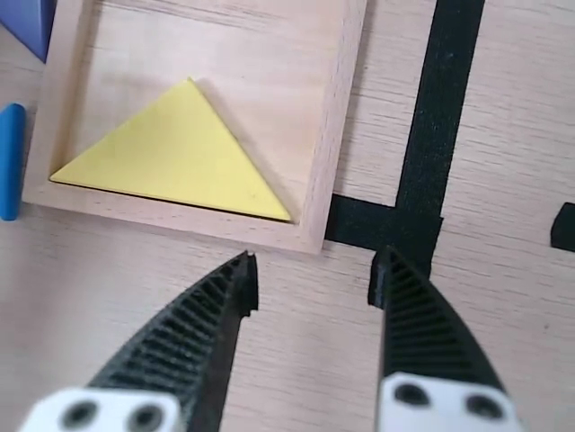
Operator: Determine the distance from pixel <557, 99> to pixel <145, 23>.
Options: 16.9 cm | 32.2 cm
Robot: 16.9 cm
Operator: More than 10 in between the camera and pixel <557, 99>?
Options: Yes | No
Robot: No
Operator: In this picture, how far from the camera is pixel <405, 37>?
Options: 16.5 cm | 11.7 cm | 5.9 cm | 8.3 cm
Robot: 16.5 cm
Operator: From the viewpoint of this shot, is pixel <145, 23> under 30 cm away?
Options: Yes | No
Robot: Yes
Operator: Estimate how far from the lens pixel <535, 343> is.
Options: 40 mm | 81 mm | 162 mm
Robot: 162 mm
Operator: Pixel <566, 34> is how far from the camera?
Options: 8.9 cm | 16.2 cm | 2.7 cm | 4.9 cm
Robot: 16.2 cm
